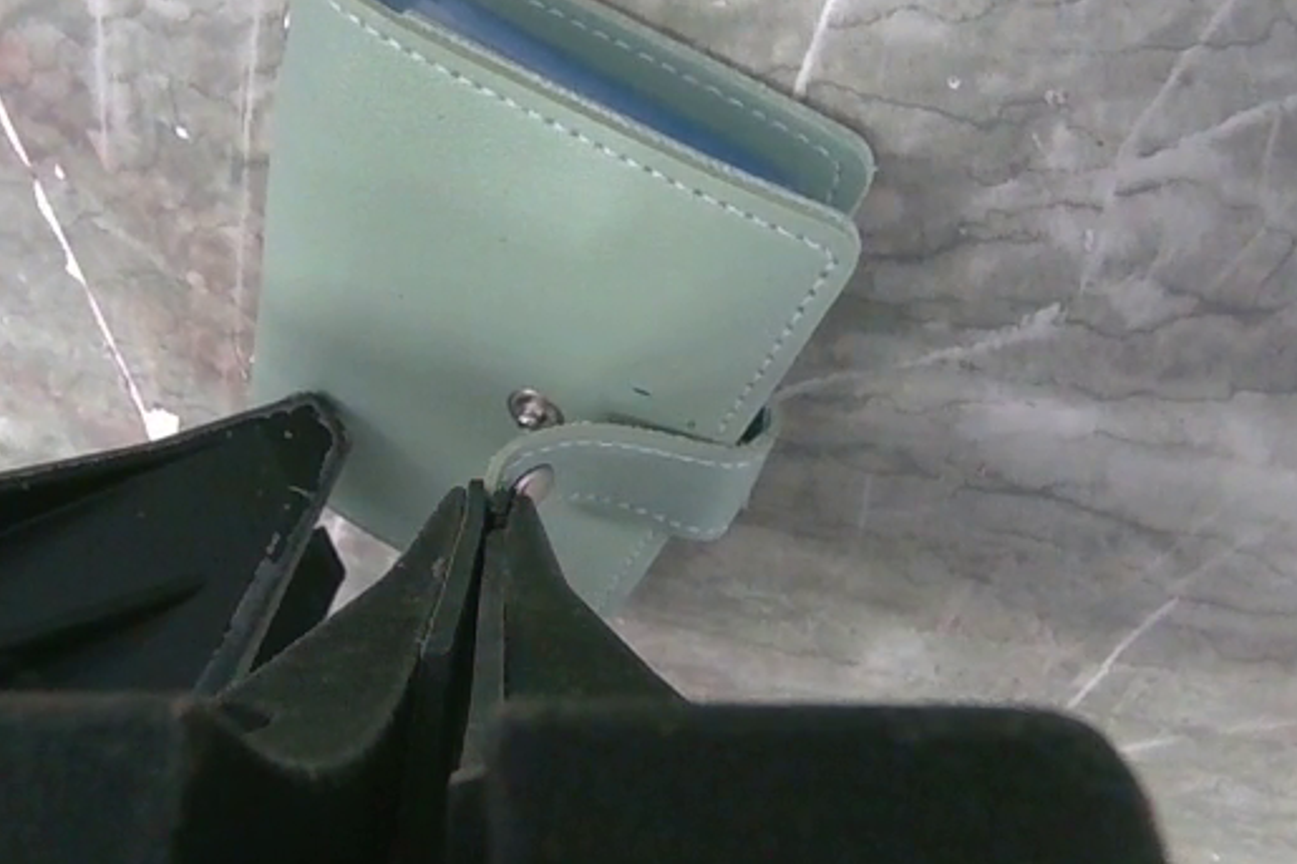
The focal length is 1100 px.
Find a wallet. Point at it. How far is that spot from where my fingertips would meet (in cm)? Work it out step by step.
Where the fingertips would meet: at (488, 508), depth ~ 14.9 cm
Wallet: at (560, 260), depth ~ 13.9 cm
Ahead = object depth - fingertip depth = 13.9 - 14.9 = -1.0 cm
Right of the fingertips ~ 0.9 cm
Down from the fingertips ~ -3.3 cm
Distance = sqrt(ahead**2 + right**2 + down**2) = sqrt((-1.0)**2 + 0.9**2 + (-3.3)**2) = 3.6 cm
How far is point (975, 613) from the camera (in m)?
0.17
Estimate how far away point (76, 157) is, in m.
0.20
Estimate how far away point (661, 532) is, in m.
0.17
